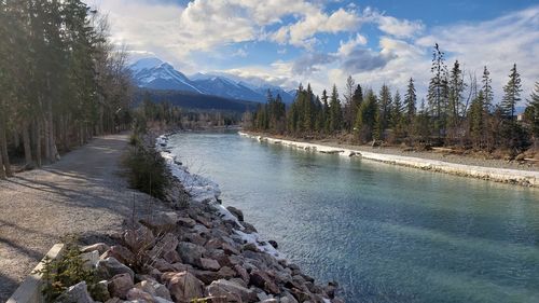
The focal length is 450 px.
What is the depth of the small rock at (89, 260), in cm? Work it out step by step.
Endpoints: (80, 256), (99, 256)
Real span: about 28.7 cm
Span in the image = 99 - 80 = 19 px
Distance from the camera = focal length * real span / span in the image = 450 * 28.7 / 19 = 679.7 cm
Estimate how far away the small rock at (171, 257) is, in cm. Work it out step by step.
Endpoints: (163, 258), (177, 252)
Real span: about 30.0 cm
Span in the image = sqrt((177 - 163)^2 + (258 - 252)^2) = 15 px
Distance from the camera = focal length * real span / span in the image = 450 * 30.0 / 15 = 900.0 cm
